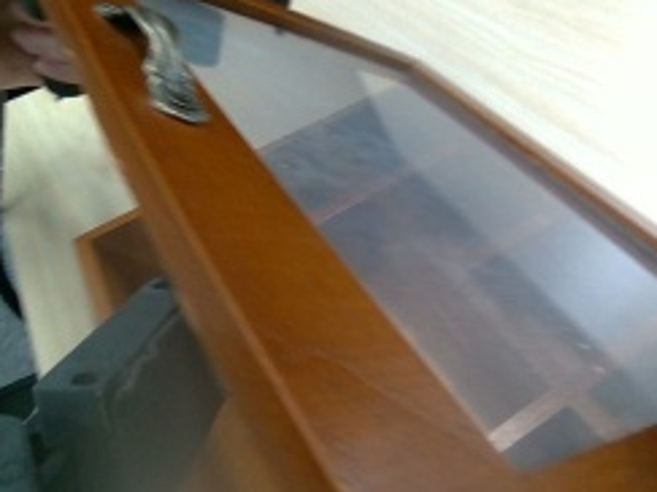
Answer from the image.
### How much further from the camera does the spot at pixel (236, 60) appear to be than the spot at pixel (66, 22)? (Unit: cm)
around 8.6 centimeters

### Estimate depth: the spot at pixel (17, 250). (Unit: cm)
around 39.0 centimeters

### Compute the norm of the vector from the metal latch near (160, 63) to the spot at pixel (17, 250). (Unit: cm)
around 30.3 centimeters

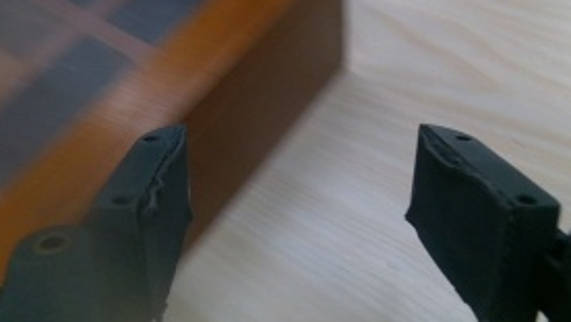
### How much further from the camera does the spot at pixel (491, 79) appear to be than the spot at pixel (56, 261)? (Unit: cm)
around 12.8 centimeters

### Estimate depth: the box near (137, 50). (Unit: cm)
around 15.4 centimeters

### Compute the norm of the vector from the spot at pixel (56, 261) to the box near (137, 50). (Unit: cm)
around 11.0 centimeters

